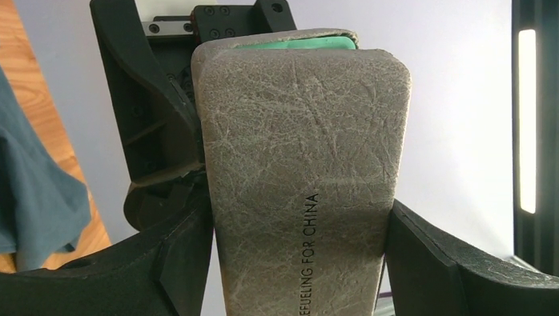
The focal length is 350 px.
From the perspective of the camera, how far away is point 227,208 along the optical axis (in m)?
0.114

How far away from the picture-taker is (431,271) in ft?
0.286

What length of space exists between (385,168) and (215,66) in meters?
0.061

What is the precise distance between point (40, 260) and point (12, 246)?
3.7 cm

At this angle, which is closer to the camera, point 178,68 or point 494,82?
point 178,68

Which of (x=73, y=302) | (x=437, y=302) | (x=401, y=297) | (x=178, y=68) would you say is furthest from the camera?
(x=178, y=68)

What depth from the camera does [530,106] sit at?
2.005m

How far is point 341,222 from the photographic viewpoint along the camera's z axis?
11.8 cm

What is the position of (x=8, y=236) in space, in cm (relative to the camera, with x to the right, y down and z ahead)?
(-29.2, 8.5, 39.1)

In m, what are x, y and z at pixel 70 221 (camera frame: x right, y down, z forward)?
(-0.263, 0.080, 0.454)

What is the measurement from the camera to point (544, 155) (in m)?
2.022

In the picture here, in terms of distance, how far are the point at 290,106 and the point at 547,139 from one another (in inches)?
98.44

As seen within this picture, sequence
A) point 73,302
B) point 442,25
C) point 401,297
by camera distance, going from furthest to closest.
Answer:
point 442,25, point 401,297, point 73,302

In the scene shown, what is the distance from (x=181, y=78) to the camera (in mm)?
213

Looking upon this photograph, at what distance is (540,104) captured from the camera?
1.974m

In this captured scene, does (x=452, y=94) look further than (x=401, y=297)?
Yes

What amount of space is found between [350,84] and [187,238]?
0.065 meters

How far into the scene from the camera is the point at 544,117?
6.459 feet

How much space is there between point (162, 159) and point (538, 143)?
8.277ft

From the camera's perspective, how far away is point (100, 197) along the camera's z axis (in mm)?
681

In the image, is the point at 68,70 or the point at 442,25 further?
the point at 442,25

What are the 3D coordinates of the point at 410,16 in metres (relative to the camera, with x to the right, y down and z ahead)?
(0.270, -0.293, 0.694)
